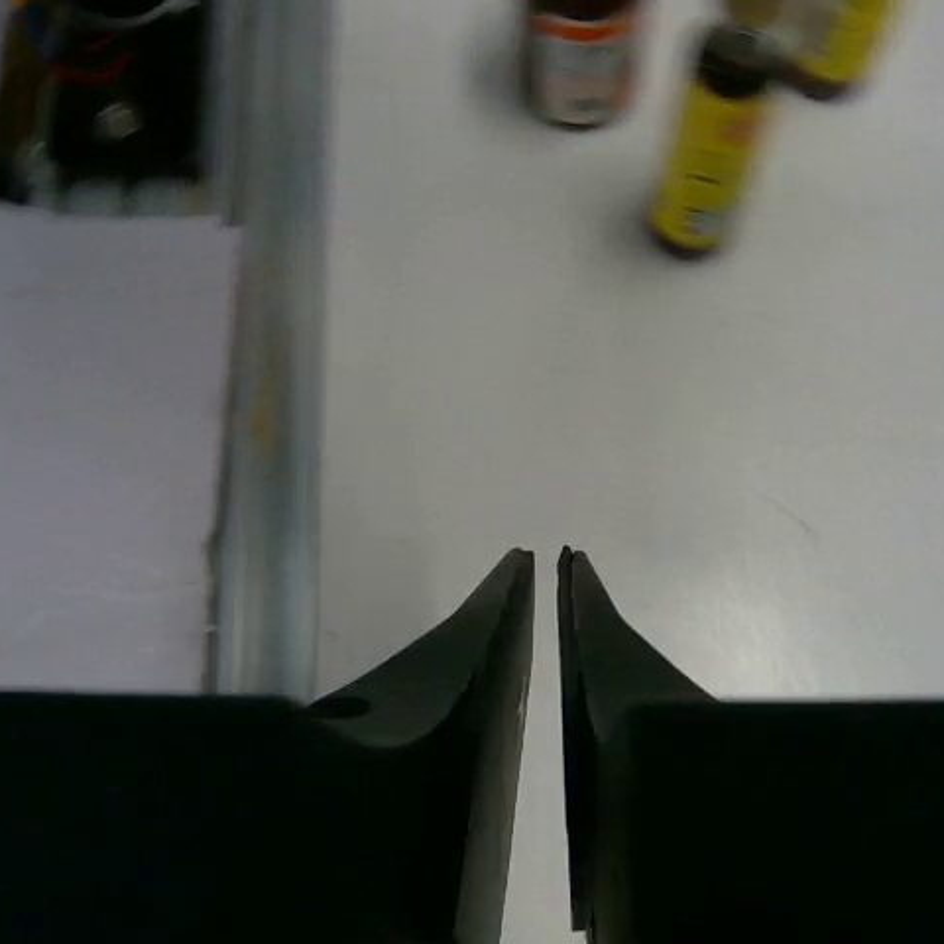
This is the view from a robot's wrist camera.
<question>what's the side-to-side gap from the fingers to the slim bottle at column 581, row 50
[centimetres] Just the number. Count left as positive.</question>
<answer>-0.5</answer>
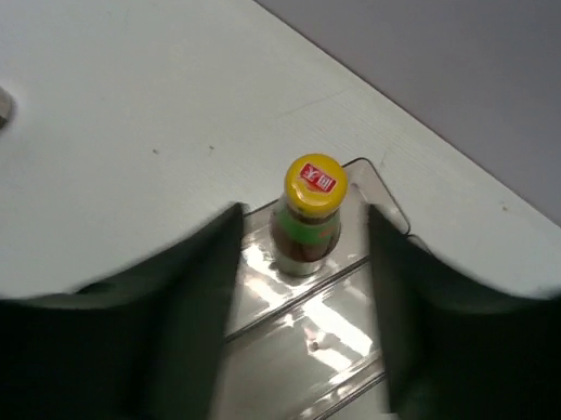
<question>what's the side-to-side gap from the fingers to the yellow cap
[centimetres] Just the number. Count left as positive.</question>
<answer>-0.3</answer>
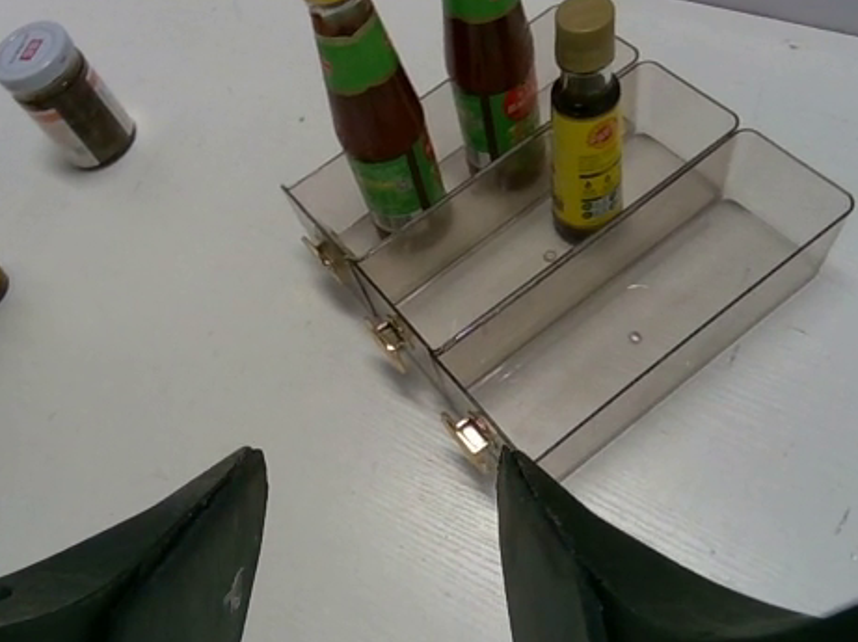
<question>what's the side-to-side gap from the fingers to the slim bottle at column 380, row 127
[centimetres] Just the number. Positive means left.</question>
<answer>1.3</answer>
